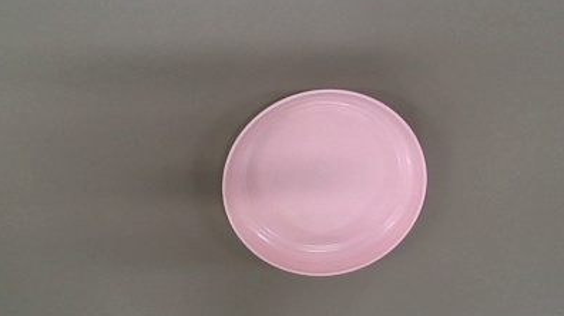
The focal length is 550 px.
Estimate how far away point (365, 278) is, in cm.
60.9
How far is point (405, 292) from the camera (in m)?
0.618
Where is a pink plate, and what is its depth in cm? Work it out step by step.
Pixel: (324, 184)
Edge pixels: (224, 182), (426, 182)
Span in the image = 426 − 224 = 202 px
True span ≈ 19.7 cm
Depth = focal length × true span / span in the image = 550 × 19.7 / 202 = 53.6 cm
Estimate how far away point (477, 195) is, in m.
0.572
